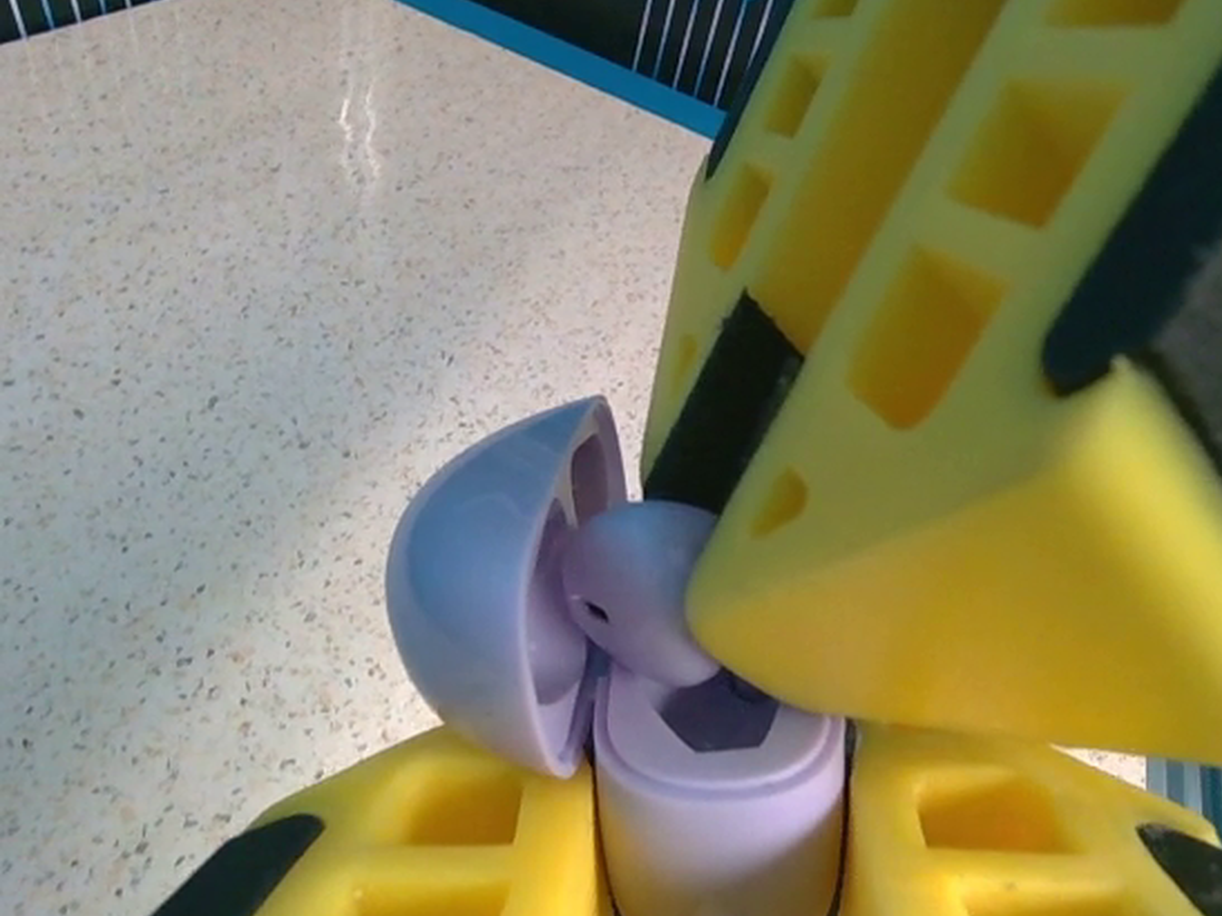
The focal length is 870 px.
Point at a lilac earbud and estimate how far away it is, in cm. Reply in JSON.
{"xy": [631, 584], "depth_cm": 6.5}
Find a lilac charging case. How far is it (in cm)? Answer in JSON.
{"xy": [711, 780], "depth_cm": 6.3}
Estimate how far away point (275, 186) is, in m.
0.476
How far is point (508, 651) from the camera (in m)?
0.061
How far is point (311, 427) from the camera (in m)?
0.370
